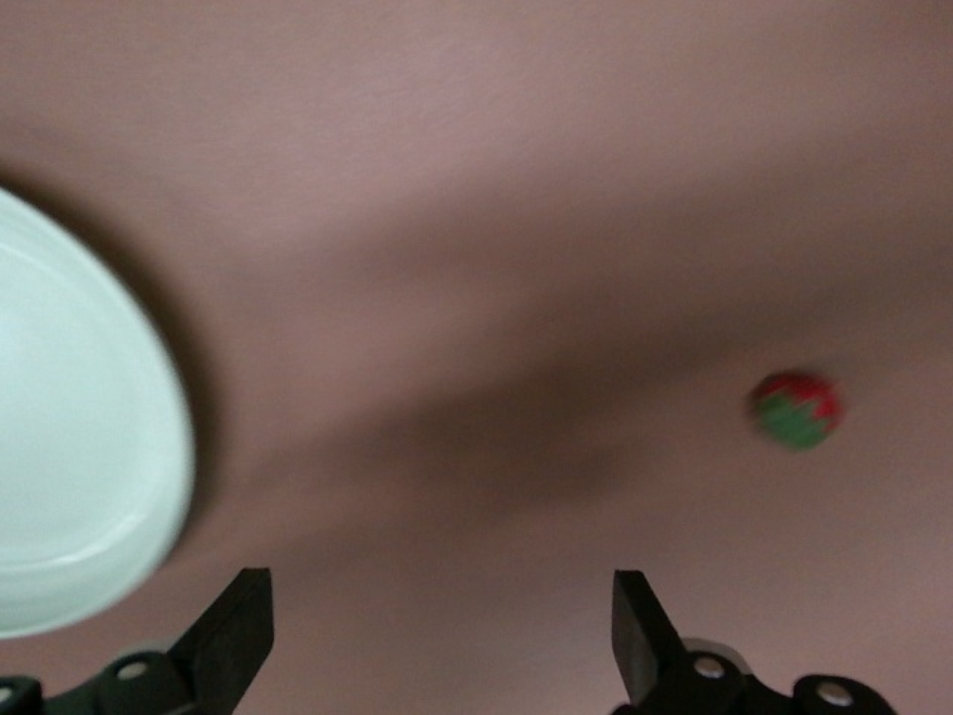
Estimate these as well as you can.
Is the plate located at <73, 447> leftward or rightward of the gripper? Left
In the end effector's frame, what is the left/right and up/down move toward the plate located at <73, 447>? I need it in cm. 15.9 centimetres left and 2.1 centimetres up
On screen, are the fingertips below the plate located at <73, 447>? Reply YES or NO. YES
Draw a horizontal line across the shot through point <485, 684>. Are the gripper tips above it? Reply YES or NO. YES
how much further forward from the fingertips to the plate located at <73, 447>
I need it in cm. 7.6 centimetres
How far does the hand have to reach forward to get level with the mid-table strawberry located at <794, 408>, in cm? 7.8 centimetres
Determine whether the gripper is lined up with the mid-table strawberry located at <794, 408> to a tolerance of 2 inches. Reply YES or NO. NO
